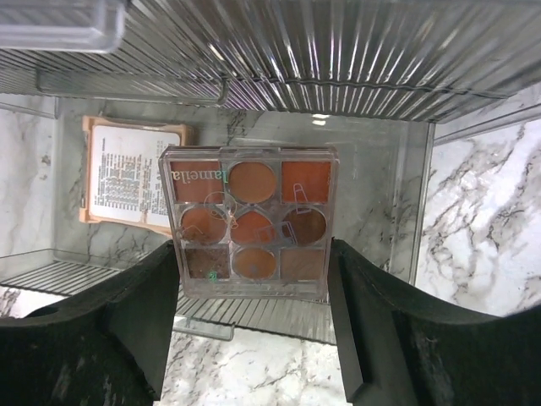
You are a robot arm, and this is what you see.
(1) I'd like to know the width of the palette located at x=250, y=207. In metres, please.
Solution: 0.066
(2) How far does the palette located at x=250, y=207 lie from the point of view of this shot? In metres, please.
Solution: 0.132
